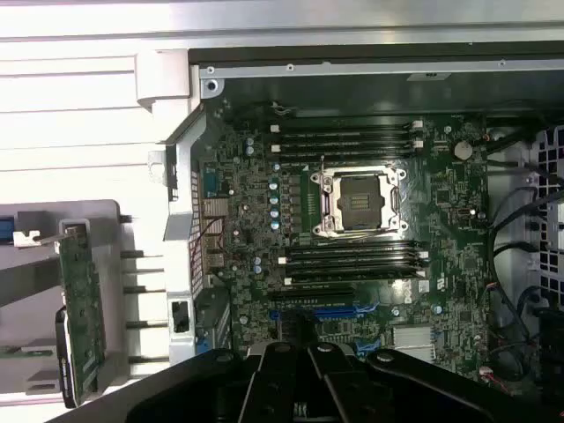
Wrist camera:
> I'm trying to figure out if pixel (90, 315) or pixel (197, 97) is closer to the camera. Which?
Pixel (197, 97)
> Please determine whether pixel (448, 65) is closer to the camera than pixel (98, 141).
Yes
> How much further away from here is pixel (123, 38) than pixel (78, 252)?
Roughly 5.2 cm
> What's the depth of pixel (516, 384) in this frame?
Roughly 37.7 cm
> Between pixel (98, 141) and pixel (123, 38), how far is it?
Roughly 11.6 cm
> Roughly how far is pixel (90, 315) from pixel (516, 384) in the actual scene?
Roughly 45.6 cm
